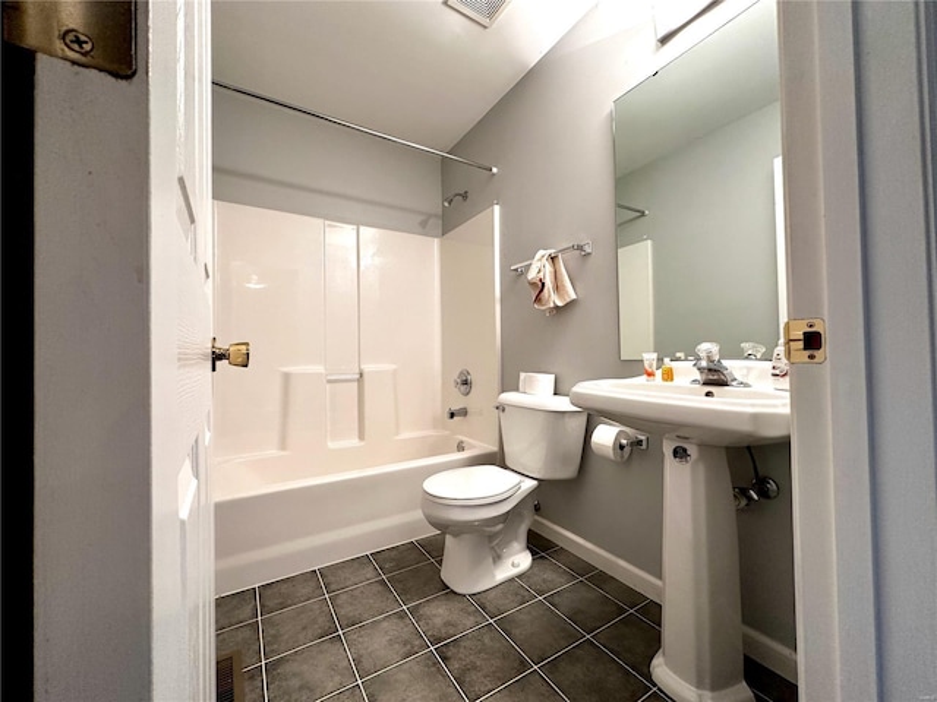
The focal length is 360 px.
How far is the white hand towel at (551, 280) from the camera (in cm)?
162.3
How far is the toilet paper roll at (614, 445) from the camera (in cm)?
126.1
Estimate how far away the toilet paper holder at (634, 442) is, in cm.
134.4
